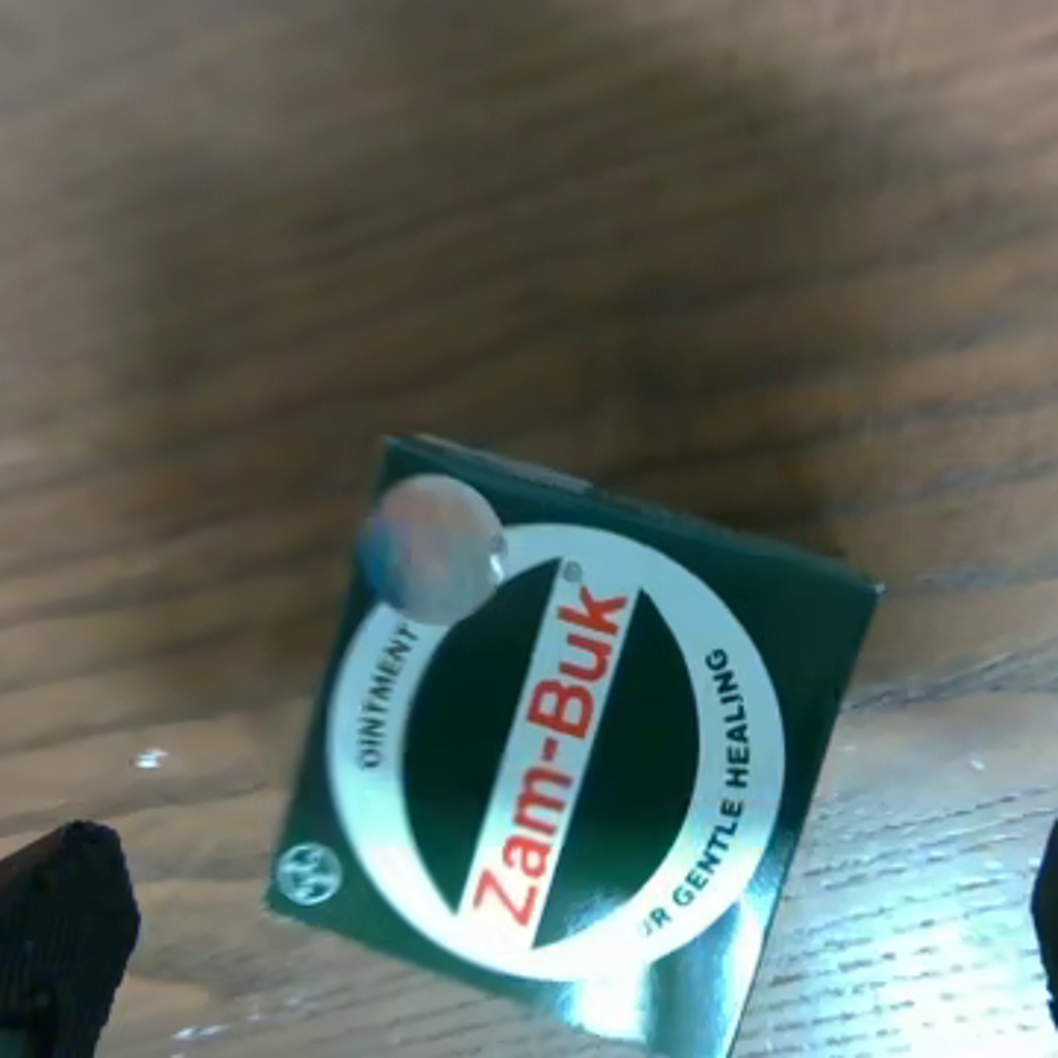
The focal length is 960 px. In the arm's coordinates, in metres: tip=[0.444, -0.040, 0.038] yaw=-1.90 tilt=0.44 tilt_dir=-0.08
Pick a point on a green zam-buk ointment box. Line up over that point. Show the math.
Green zam-buk ointment box: at (568, 771)
Spot straight below the gripper: (572, 807)
Error right in the picture: about -0.001 m
Error up in the picture: about 0.005 m
Picture right, in the arm's axes = (cos(yaw), sin(yaw)) = (cos(-1.90), sin(-1.90)) = (-0.323, -0.946)
Picture up, in the arm's axes = (-sin(yaw), cos(yaw)) = (0.946, -0.323)
Move = error right * picture right + error up * picture up = -0.001 * (-0.323, -0.946) + 0.005 * (0.946, -0.323) = (0.005, -0.001) m
Target = tip + move = (0.444, -0.040) + (0.005, -0.001) = (0.449, -0.041) m
Length of the move = sqrt(0.005^2 + (-0.001)^2) = 0.005 m
Lined up to begin with (within 0.02 m)? 0.005 < 0.02, so yes
